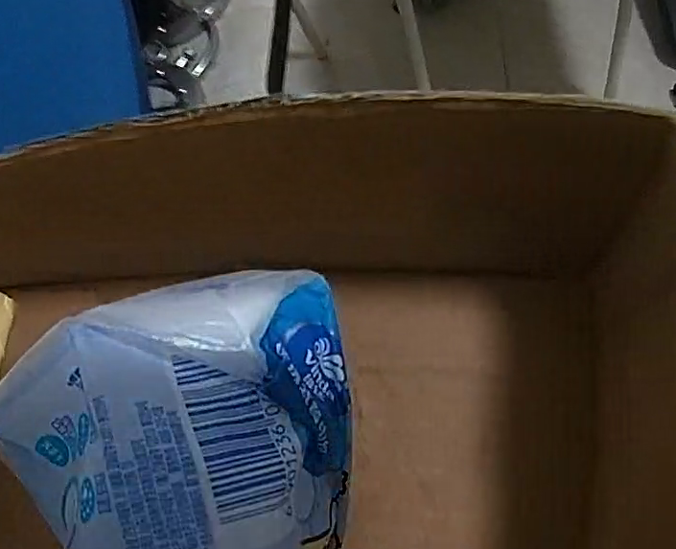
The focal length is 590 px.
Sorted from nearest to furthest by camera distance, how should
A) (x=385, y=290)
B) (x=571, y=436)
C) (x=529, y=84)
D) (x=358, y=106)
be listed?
(x=358, y=106)
(x=571, y=436)
(x=385, y=290)
(x=529, y=84)

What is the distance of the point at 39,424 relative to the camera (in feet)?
0.281

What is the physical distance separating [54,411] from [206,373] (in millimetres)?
26

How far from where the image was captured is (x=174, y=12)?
667 mm

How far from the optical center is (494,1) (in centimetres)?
108.7

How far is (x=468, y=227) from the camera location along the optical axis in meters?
0.178

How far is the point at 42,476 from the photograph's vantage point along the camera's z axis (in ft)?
0.275

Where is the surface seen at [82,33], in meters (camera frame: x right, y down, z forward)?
(-0.259, -0.281, 0.570)

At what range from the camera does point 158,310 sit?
0.310 feet

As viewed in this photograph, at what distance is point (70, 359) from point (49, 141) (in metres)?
0.083

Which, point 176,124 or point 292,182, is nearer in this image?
point 176,124

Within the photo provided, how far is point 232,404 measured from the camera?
90 millimetres

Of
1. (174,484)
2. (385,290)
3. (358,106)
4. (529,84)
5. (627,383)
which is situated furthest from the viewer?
(529,84)

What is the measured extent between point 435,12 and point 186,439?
1184 mm

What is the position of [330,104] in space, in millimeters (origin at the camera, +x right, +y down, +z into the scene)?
(-1, -38, 128)

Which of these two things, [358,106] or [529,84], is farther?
[529,84]

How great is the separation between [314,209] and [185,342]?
0.092m

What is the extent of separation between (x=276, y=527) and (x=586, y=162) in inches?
4.33

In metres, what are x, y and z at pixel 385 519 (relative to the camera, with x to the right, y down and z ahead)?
(0.019, 0.085, 0.194)

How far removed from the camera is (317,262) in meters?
0.214

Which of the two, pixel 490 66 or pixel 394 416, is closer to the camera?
pixel 394 416

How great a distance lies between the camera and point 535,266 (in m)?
0.200

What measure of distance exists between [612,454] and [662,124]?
4.03 inches
